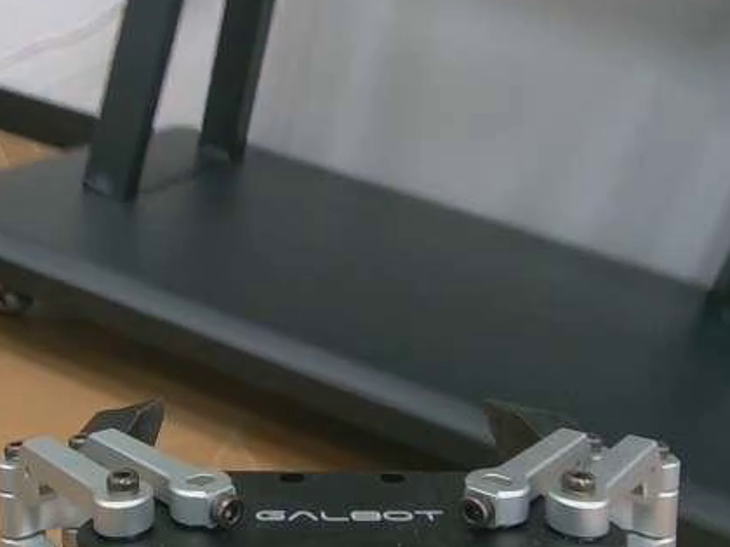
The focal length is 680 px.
### Tell me the depth offset from point (x=367, y=415) to point (x=379, y=228). (Unit: mm)
248

### If I drew a straight line from point (x=379, y=228) to point (x=367, y=415), how long would it be? (Unit: mm)
276

### Estimate how far from the lens point (x=19, y=176) is. (Unit: mm)
512

### Work out how far point (x=49, y=179) is from point (x=92, y=51). (Unit: mm)
388

### Which lies at the greater depth: point (x=49, y=179) or point (x=92, y=51)?
point (x=92, y=51)

### I'd like the distance from the camera to point (x=564, y=294). (Unit: mm)
597

